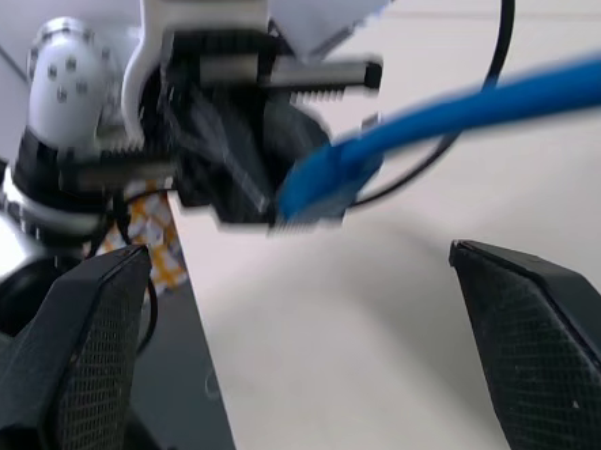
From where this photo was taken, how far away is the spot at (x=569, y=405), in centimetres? 7.0 cm or so.
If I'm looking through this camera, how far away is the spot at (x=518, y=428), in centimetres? Looks like 8.2 cm.
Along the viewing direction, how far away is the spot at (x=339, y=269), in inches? It's about 14.3 in away.
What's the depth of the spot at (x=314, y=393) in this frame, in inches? That's 11.6 in.
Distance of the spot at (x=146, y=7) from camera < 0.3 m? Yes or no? Yes
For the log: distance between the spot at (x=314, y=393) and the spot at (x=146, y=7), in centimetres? roughly 21.3 cm
